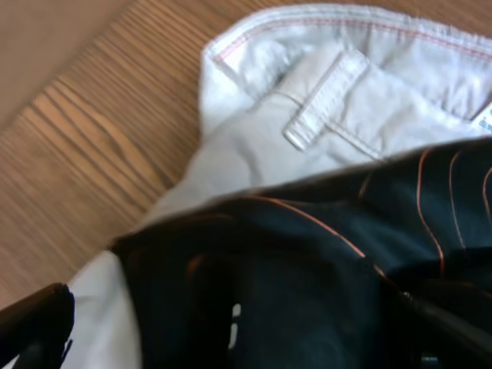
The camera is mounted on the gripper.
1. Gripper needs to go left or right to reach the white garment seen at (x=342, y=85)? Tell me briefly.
Right, no doubt.
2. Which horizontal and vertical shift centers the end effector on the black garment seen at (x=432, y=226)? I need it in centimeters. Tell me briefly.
Roughly 7.4 cm to the right and 0.5 cm up.
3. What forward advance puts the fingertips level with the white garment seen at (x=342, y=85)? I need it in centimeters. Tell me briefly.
8.2 cm forward.
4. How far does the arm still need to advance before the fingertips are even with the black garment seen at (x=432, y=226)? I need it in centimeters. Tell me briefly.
About 3.3 cm.
